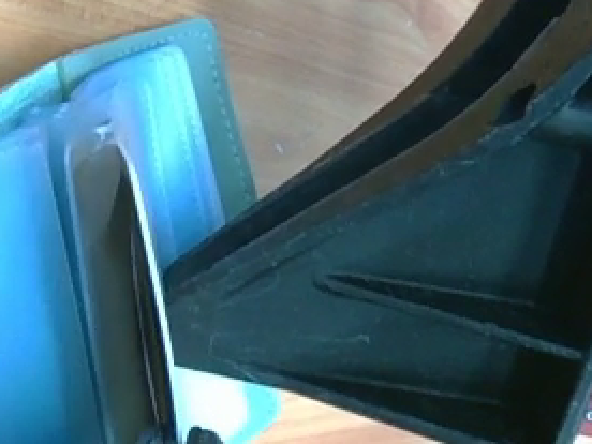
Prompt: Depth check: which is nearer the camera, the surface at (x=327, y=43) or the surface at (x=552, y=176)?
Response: The surface at (x=552, y=176).

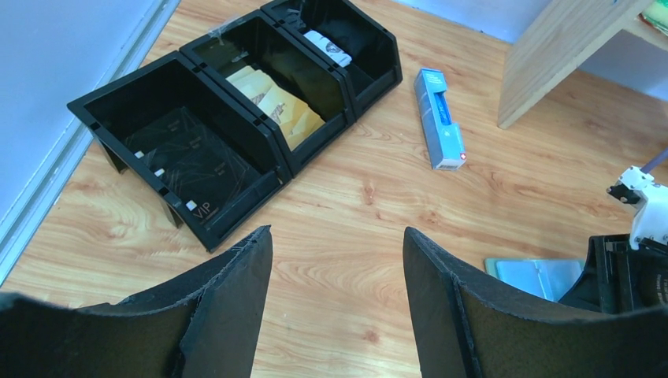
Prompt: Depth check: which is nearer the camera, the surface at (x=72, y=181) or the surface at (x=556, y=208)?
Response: The surface at (x=72, y=181).

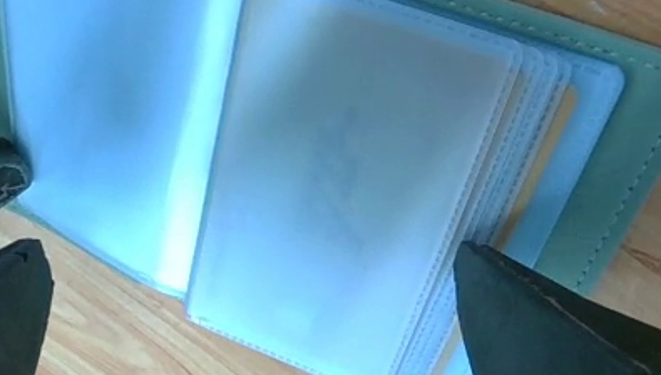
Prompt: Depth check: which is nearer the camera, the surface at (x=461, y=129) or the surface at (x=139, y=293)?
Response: The surface at (x=461, y=129).

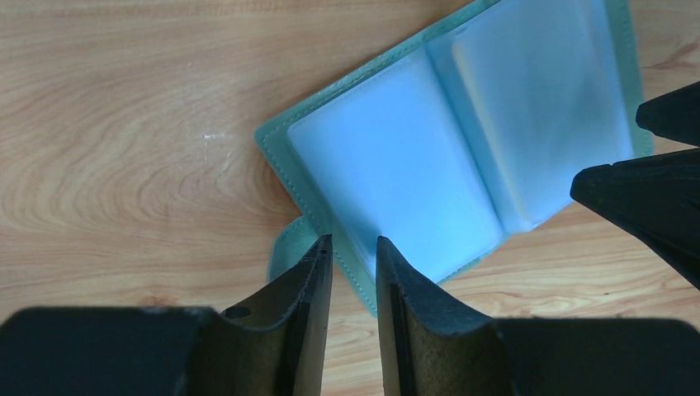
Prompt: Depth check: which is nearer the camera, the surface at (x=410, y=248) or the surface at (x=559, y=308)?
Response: The surface at (x=410, y=248).

